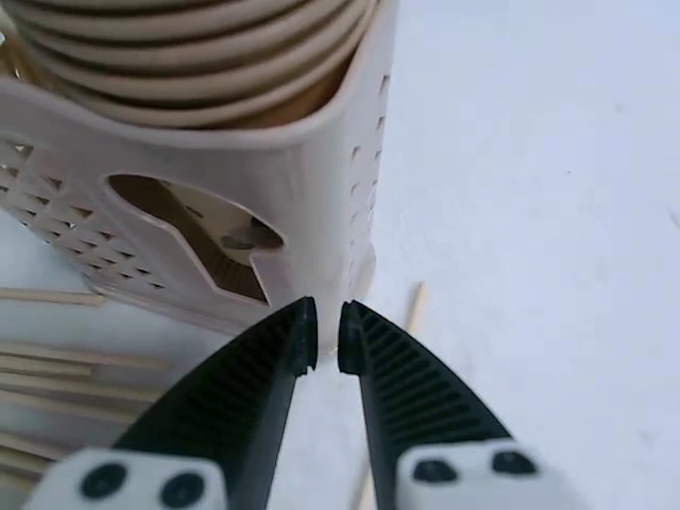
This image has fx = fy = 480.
Question: the depth at the point at x=269, y=275? Report lengths in centimetres.
Answer: About 15.2 cm

Question: I need the actual distance from the point at x=224, y=44 to the point at x=480, y=277, not the on-screen one. Report lengths in centimetres.
Answer: About 19.4 cm

Question: The point at x=480, y=277 — depth? Report lengths in centimetres.
Answer: About 24.7 cm

Question: closer one? the point at x=224, y=44 / the point at x=189, y=211
Answer: The point at x=224, y=44

Question: What's the depth of the point at x=601, y=458 in this frame? Report lengths in centimetres.
Answer: About 20.7 cm

